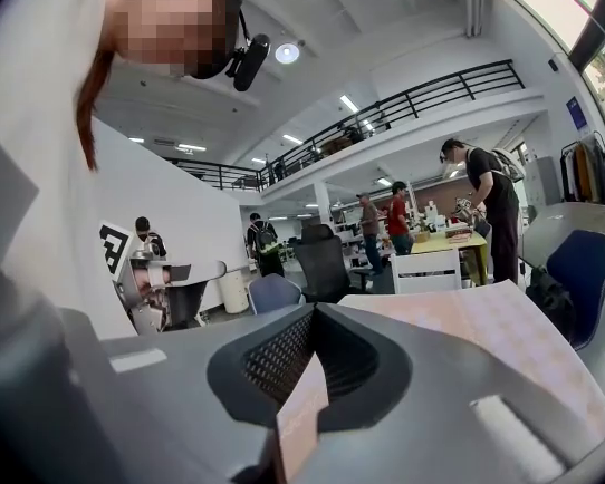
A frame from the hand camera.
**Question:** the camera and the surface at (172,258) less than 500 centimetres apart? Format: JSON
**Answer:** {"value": true}

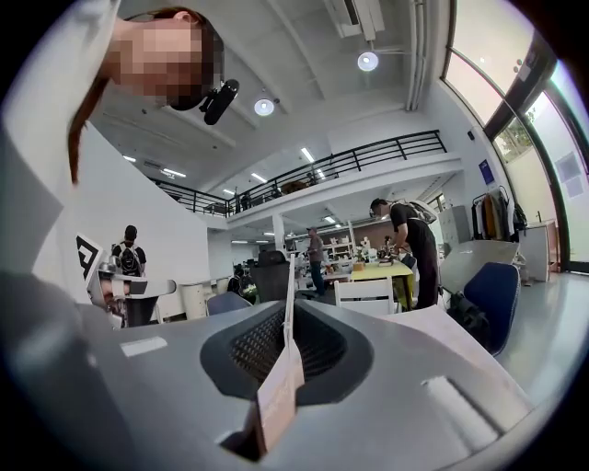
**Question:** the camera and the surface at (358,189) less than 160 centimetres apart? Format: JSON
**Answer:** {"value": false}

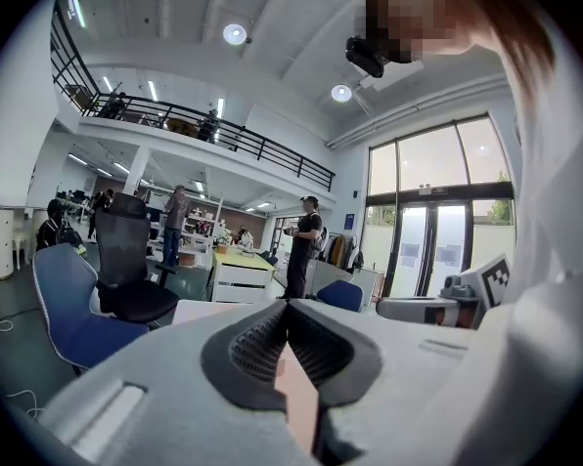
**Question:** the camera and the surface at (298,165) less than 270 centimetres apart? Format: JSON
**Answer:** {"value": false}

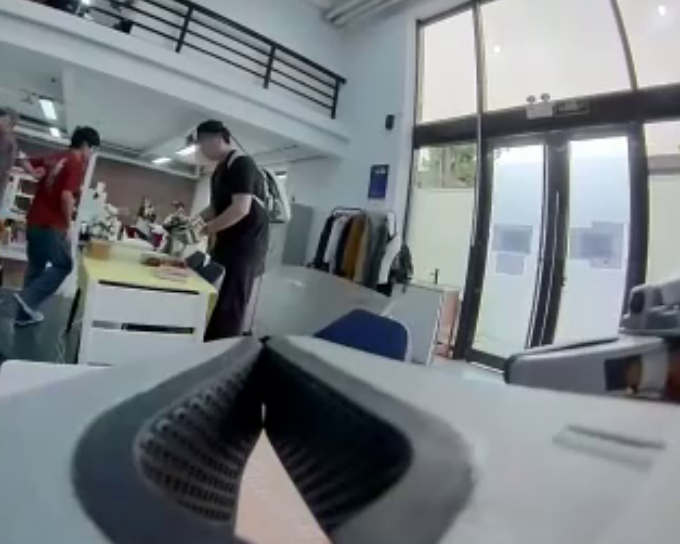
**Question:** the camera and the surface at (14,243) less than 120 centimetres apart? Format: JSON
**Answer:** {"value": false}

